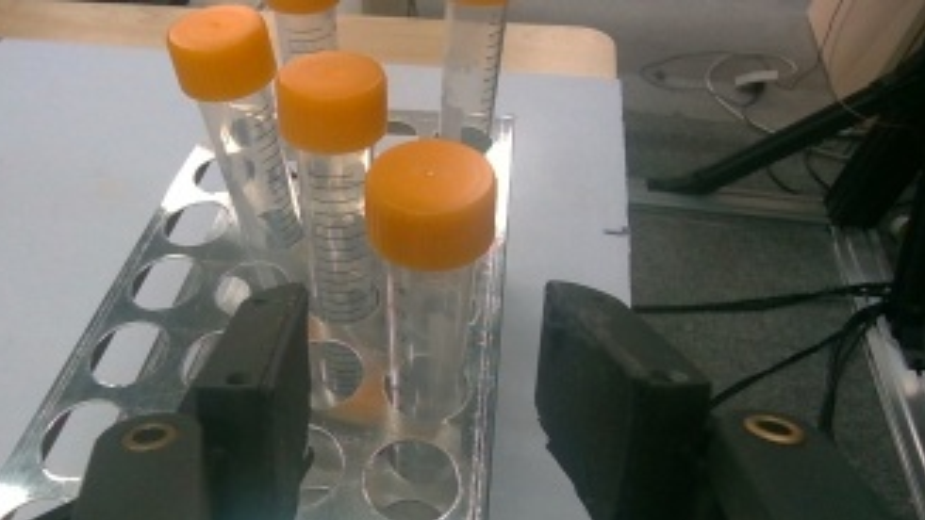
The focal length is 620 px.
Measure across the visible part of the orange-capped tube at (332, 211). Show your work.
Real span ≈ 6.0 cm
Edges: (332, 52), (332, 320)
Apparent span = 320 − 52 = 268 px
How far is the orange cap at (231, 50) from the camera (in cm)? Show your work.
Real span ≈ 1.9 cm
Edges: (175, 64), (266, 42)
Apparent span = √((266 − 175)² + (64 − 42)²) = 94 px
Depth = focal length × real span / apparent span = 620 × 1.9 / 94 = 12.5 cm
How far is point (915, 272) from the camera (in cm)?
104.2
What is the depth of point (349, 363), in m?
0.14
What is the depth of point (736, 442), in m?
0.07
